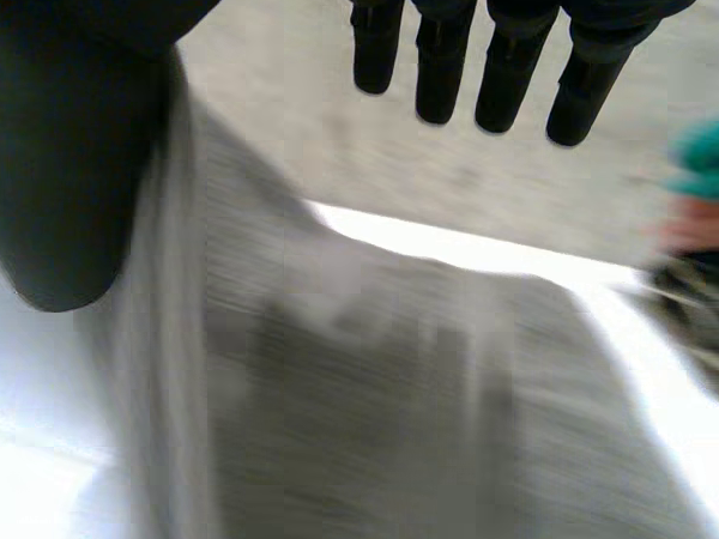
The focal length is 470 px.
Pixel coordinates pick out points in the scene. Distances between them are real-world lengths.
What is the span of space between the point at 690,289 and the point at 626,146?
323mm

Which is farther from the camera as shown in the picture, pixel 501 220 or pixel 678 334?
pixel 501 220

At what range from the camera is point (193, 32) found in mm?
642

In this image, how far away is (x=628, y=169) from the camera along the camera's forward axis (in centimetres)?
58.2

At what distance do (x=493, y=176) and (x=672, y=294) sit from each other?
0.313 meters

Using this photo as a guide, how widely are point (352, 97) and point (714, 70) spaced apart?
42.4 cm

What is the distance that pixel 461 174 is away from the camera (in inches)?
24.52

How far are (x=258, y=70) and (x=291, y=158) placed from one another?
126 mm

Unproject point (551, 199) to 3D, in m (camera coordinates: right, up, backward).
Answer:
(0.248, 0.090, -0.608)

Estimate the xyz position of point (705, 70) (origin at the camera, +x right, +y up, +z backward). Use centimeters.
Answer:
(39.7, 22.9, -53.9)

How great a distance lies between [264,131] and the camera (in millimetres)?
660

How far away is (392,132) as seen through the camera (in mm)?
627

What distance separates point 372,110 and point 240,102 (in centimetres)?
18.7

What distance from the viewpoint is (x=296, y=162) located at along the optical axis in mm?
662

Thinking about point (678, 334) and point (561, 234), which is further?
point (561, 234)

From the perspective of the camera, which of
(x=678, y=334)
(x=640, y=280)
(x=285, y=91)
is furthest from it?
(x=285, y=91)

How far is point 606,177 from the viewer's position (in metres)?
0.589

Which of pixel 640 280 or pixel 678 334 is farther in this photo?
pixel 640 280

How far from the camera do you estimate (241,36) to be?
632 millimetres

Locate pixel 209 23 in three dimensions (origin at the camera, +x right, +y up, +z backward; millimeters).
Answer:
(-204, 334, -636)

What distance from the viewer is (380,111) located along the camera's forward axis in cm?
62.3

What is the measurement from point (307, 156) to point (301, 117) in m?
0.052

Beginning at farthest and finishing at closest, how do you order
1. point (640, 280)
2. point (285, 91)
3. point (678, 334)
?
point (285, 91)
point (640, 280)
point (678, 334)
